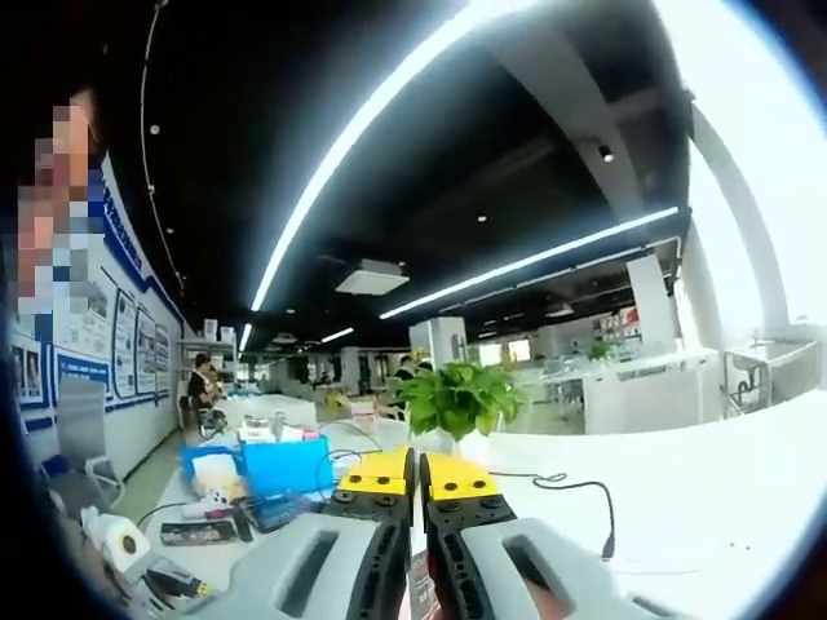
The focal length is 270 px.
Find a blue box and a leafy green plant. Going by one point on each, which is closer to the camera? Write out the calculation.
Blue box: at (287, 461), depth ≈ 51.0 cm
Leafy green plant: at (455, 394), depth ≈ 70.6 cm
Compare the depths: 51.0 < 70.6
Answer: blue box
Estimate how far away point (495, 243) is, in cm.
361.4
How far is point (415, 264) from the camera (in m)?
4.075
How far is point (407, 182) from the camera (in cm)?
245.7
